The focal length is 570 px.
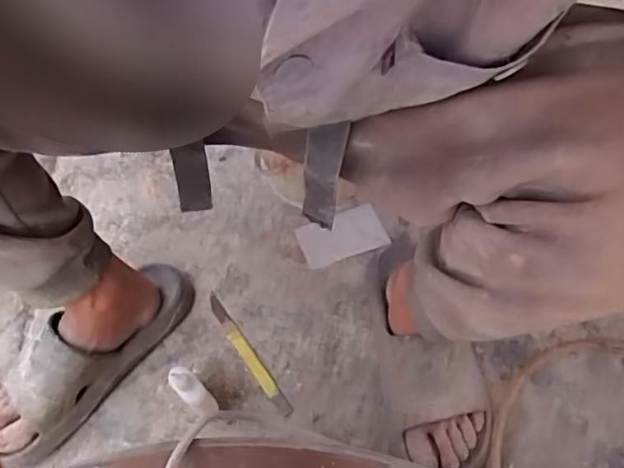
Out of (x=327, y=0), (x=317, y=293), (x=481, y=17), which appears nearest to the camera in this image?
(x=327, y=0)

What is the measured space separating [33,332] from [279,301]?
0.319 metres

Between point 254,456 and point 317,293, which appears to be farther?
point 317,293

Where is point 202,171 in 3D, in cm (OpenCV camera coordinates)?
(-9.8, -5.5, 50.5)

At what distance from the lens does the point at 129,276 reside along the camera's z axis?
2.147 ft

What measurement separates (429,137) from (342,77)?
107mm

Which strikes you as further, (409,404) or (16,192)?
(409,404)

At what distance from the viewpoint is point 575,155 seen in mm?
256

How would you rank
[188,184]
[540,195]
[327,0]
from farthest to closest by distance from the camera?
[188,184] > [540,195] > [327,0]

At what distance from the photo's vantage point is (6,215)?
475 mm

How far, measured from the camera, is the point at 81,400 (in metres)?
0.643

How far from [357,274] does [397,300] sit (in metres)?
0.123

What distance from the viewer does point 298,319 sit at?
71.2cm

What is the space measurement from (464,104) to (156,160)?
627 millimetres

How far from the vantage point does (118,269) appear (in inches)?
25.00

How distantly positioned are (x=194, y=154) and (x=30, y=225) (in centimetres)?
16.1

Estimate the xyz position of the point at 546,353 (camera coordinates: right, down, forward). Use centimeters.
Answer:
(27.8, 14.1, 67.4)

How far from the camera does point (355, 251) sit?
30.11 inches

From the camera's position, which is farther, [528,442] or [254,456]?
[528,442]

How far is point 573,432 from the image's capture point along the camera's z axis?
0.633 m

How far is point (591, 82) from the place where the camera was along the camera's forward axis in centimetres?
26.5

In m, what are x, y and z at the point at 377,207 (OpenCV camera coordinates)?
(0.092, -0.038, 0.799)
